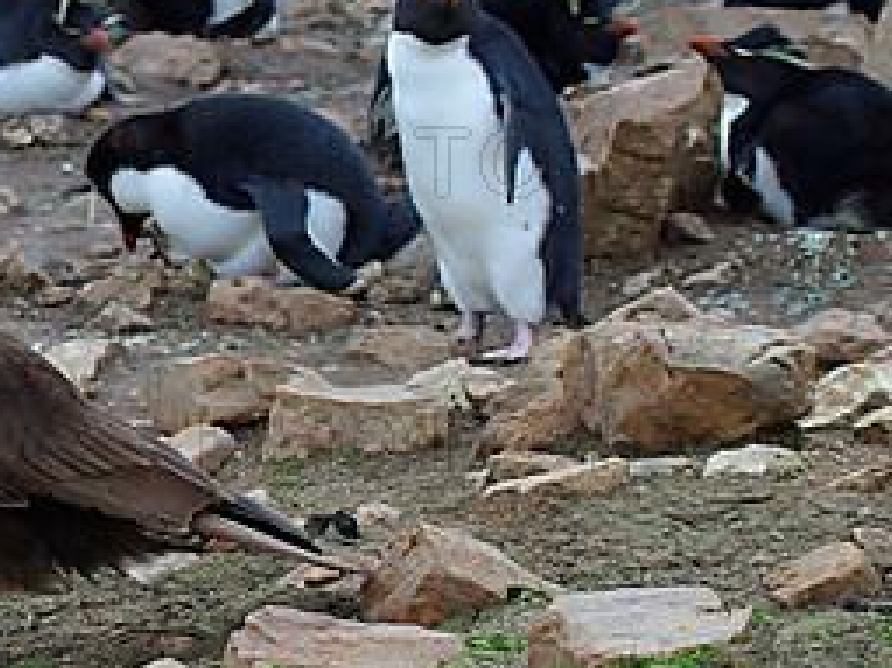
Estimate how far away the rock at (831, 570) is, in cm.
1213.3
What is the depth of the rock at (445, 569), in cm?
1274.2
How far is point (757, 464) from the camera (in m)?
14.332
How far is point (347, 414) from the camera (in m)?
15.922
